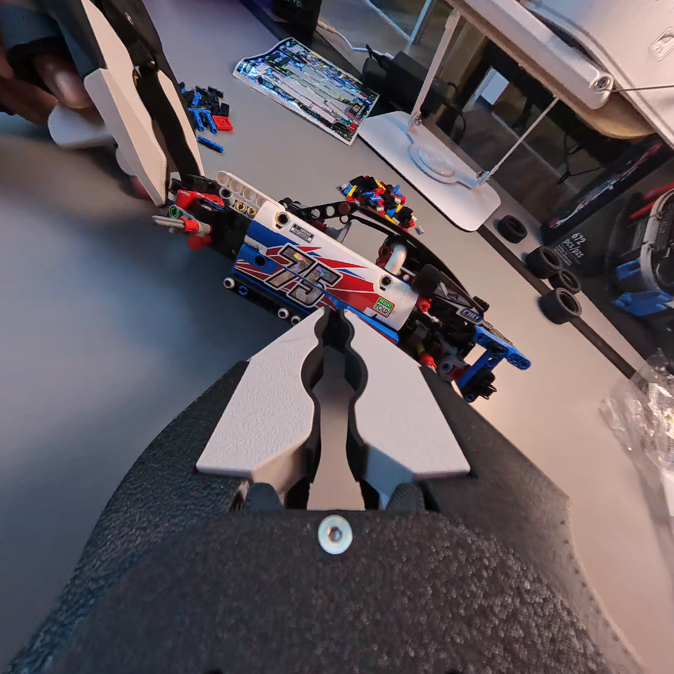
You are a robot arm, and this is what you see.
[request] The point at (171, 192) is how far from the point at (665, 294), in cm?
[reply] 55.5 centimetres
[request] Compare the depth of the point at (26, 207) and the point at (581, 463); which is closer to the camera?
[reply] the point at (26, 207)
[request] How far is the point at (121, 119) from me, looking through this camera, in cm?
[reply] 15.3 centimetres
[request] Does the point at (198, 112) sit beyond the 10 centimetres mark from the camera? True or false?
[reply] true
